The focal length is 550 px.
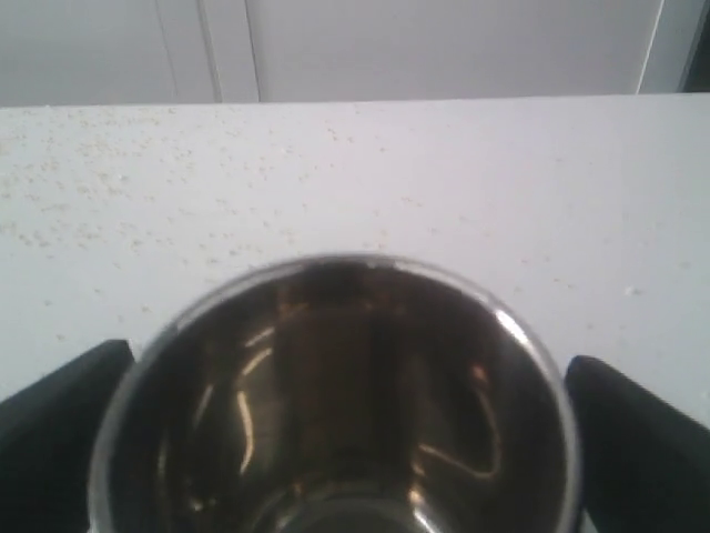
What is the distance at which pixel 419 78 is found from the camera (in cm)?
79.5

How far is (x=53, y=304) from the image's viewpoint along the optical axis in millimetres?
218

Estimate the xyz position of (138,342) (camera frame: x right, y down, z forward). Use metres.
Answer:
(-0.079, 0.036, 0.202)

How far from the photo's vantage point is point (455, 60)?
2.550 ft

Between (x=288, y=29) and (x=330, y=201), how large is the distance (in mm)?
574

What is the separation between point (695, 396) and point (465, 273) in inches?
3.47

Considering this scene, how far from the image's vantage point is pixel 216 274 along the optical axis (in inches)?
9.10

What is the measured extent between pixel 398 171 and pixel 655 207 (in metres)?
0.123

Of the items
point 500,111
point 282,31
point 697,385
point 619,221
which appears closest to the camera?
point 697,385

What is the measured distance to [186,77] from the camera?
80.8 centimetres

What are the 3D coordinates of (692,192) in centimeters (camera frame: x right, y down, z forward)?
(16.4, -2.4, 26.7)

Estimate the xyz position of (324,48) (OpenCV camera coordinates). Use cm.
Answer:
(-4.1, -27.6, 77.8)

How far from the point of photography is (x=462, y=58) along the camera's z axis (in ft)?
2.542

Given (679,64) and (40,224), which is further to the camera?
(679,64)

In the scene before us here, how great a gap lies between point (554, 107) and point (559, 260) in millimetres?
149

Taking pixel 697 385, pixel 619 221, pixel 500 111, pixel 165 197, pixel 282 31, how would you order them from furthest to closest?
pixel 282 31 → pixel 500 111 → pixel 165 197 → pixel 619 221 → pixel 697 385

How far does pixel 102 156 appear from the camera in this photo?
312mm

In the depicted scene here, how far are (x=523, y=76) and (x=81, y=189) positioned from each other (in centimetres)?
66.5

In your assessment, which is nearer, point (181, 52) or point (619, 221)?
point (619, 221)

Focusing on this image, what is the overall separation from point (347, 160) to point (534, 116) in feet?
0.401

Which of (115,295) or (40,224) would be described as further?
(40,224)

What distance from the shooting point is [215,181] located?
0.942 feet

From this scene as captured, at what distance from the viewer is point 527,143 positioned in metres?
0.308
